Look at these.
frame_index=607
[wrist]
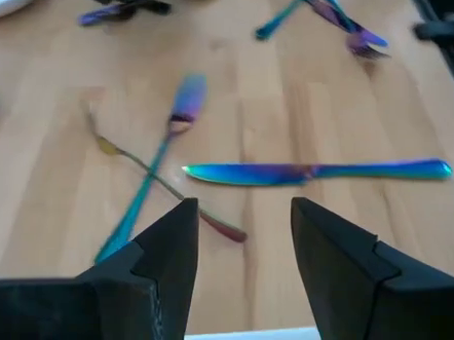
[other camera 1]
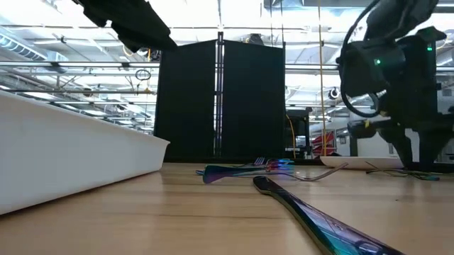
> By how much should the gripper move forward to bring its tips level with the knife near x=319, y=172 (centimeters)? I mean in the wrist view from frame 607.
17.1 cm
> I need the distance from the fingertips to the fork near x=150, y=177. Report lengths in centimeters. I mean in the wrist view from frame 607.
19.3 cm
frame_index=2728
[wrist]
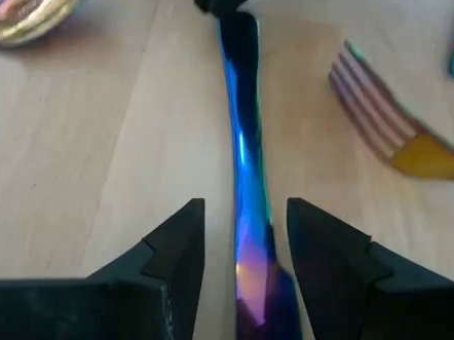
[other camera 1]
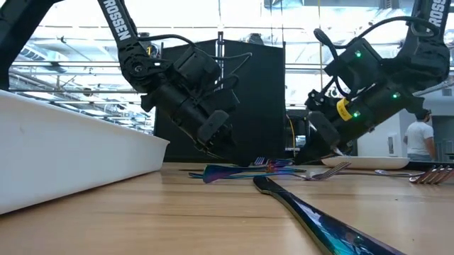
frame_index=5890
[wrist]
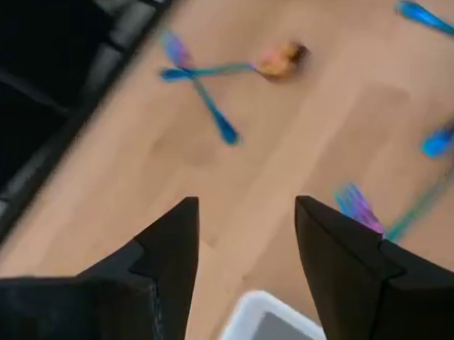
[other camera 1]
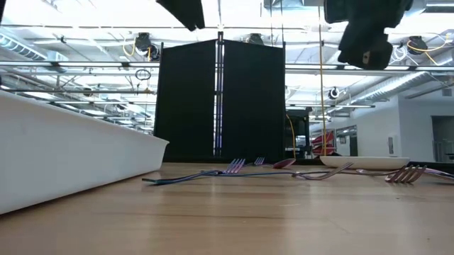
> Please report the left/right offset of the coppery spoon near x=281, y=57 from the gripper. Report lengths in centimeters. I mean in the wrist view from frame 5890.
6.3 cm to the right
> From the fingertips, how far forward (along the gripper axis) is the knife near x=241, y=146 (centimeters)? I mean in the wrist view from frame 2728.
2.2 cm
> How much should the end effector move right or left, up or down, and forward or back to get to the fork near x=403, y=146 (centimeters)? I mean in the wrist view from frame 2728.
5.7 cm to the right, 1.8 cm up, 1.9 cm forward
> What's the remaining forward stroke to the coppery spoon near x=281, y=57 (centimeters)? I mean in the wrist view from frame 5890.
31.9 cm
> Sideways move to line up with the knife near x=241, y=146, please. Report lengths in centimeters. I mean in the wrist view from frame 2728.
0.2 cm to the left
